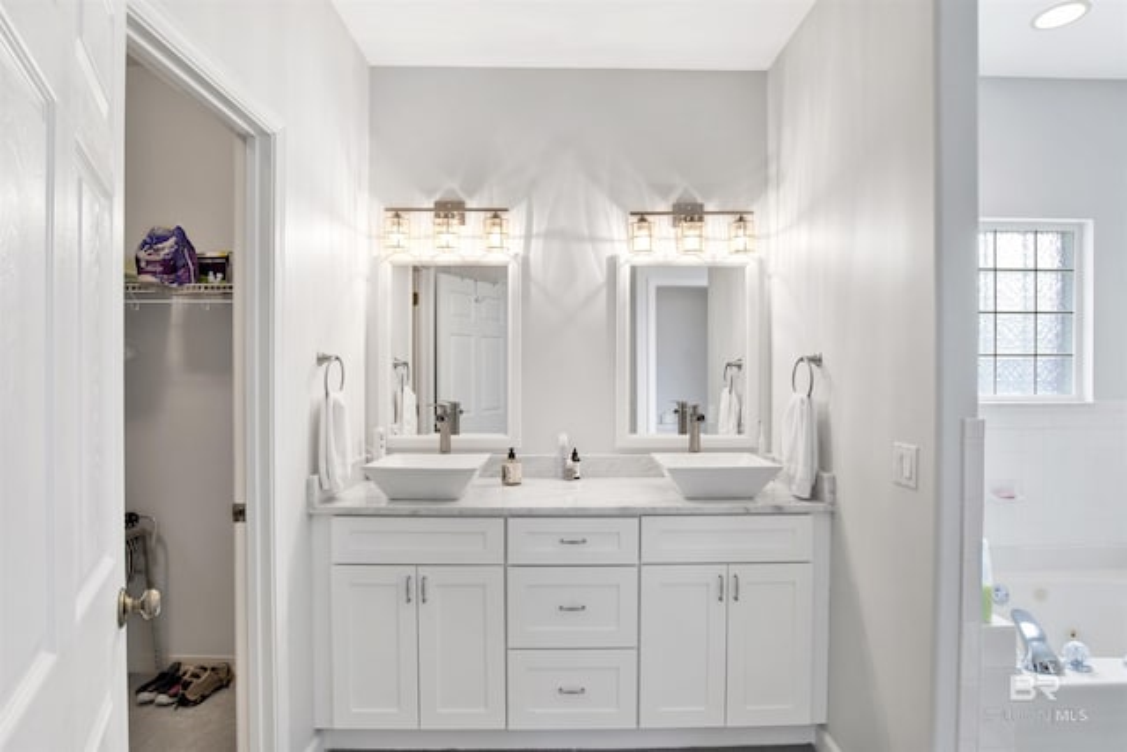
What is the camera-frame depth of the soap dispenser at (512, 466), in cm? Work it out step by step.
Edges: (512, 446), (511, 486)
Real span across the line of sight ≈ 16.4 cm
Span in the image = √((512 - 511)² + (486 - 446)²) = 40 px
Focal length ≈ 710 px
Depth = focal length · real span / span in the image = 710 · 16.4 / 40 = 291.1 cm
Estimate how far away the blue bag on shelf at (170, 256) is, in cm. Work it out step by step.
Edges: (134, 256), (197, 256)
Real span across the line of sight ≈ 25.3 cm
Span in the image = 197 - 134 = 63 px
Depth = focal length · real span / span in the image = 710 · 25.3 / 63 = 285.1 cm
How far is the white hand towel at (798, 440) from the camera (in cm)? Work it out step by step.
Edges: (799, 393), (799, 498)
Real span across the line of sight ≈ 37.8 cm
Span in the image = 498 - 393 = 105 px
Depth = focal length · real span / span in the image = 710 · 37.8 / 105 = 255.6 cm
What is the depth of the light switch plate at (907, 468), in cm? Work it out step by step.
Edges: (906, 442), (905, 488)
Real span across the line of sight ≈ 12.0 cm
Span in the image = √((906 - 905)² + (488 - 442)²) = 46 px
Depth = focal length · real span / span in the image = 710 · 12.0 / 46 = 185.2 cm
